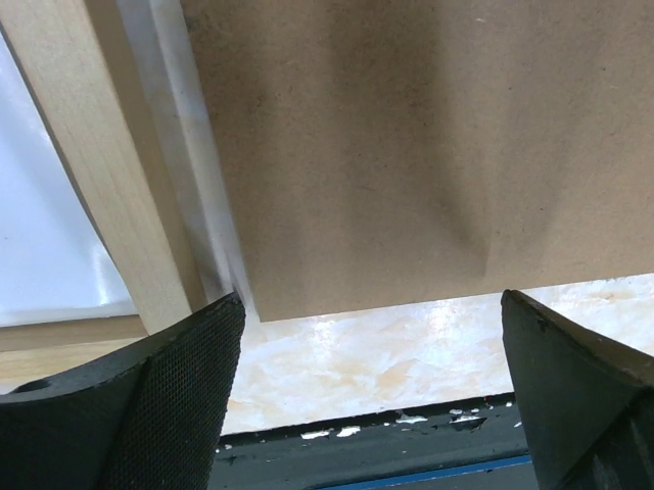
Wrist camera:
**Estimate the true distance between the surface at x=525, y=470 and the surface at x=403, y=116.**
9.9 in.

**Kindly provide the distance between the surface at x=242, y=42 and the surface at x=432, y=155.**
2.2 in.

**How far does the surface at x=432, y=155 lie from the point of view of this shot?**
4.8 in.

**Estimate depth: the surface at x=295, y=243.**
5.5 in.

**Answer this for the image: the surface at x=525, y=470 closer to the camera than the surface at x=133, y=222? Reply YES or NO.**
NO.

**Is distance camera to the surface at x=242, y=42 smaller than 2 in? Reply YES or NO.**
NO.

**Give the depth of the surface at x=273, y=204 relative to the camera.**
5.1 in.

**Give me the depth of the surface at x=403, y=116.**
4.5 in.

